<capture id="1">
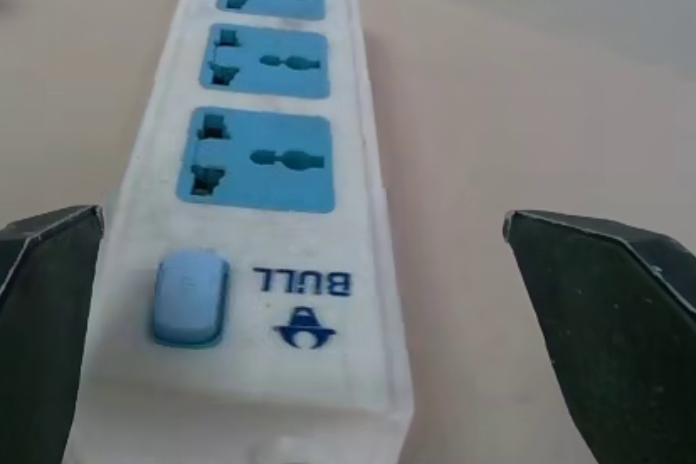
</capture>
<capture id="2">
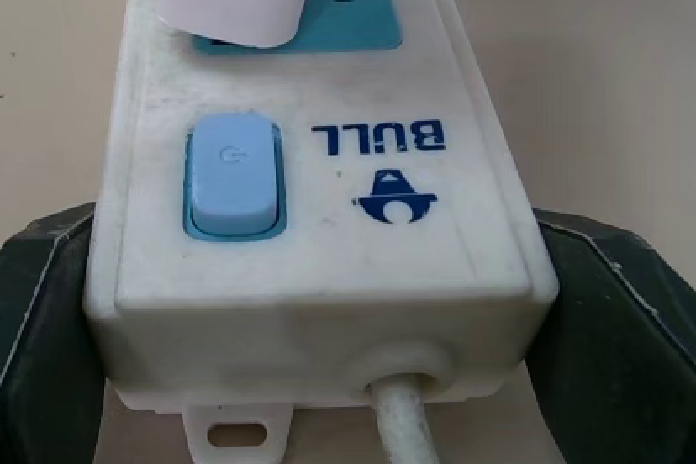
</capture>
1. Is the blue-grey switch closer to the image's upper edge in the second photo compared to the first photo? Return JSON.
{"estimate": "yes"}
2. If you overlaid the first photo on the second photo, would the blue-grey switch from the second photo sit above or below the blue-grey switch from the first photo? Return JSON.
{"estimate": "above"}
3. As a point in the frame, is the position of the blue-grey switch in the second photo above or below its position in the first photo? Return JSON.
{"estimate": "above"}
